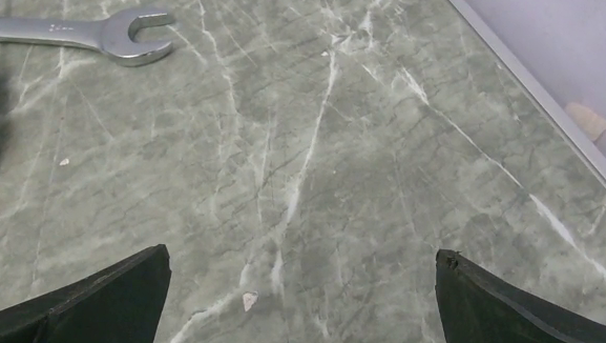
As for the surface at (x=456, y=17) and the surface at (x=171, y=139), the farther away is the surface at (x=456, y=17).
The depth of the surface at (x=332, y=114) is 27.1 cm.
The photo places the surface at (x=218, y=6) at a depth of 32.7 cm.
The surface at (x=427, y=33) sits 30.6 cm from the camera.
